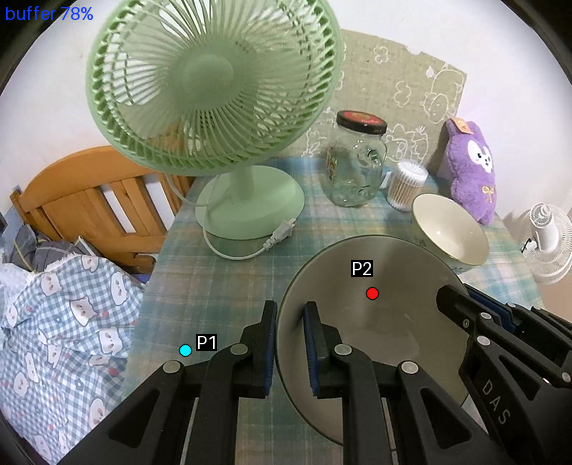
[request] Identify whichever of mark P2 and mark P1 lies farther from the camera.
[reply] mark P1
